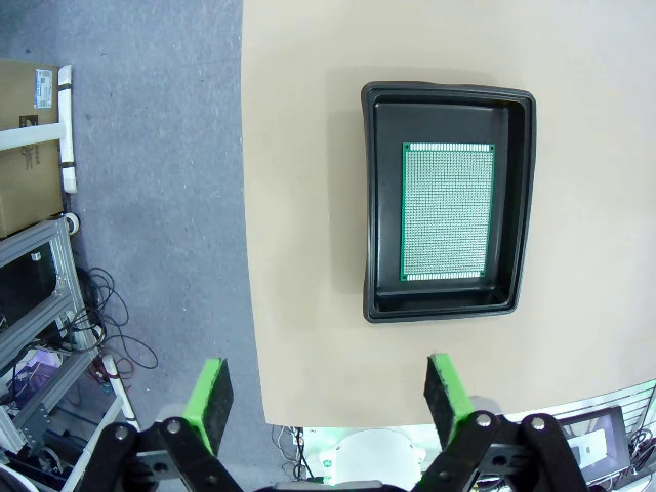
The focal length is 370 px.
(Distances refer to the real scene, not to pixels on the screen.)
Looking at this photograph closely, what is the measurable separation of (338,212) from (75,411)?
2.138 m

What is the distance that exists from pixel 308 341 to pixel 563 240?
0.881 ft

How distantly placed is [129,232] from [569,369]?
1.360 m

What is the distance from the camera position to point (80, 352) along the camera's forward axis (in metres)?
1.199

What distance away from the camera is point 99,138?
110.7 centimetres

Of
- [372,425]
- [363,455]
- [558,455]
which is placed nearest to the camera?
[558,455]

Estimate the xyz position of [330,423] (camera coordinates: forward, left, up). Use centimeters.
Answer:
(38.5, -0.4, -19.5)

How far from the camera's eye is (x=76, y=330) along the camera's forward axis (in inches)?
46.32

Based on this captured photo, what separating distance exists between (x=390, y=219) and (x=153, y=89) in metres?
1.107

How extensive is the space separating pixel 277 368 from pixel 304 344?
1.65 inches

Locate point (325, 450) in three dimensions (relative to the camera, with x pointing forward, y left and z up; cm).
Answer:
(56.6, 0.3, -34.1)

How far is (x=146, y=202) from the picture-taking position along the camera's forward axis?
46.86 inches

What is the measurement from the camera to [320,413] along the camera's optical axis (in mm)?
379

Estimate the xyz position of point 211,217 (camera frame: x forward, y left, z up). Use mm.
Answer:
(1206, 392, 111)

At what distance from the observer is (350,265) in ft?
1.043

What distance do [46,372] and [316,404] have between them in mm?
1560

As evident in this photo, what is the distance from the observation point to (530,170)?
0.257m

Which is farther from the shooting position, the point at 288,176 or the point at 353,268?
the point at 353,268

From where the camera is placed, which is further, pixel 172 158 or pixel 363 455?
pixel 172 158

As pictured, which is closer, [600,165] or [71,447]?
[600,165]

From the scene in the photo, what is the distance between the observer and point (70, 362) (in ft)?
3.719

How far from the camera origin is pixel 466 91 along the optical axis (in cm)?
23.7

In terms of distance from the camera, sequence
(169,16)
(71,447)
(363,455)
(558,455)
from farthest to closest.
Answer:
(71,447)
(169,16)
(363,455)
(558,455)
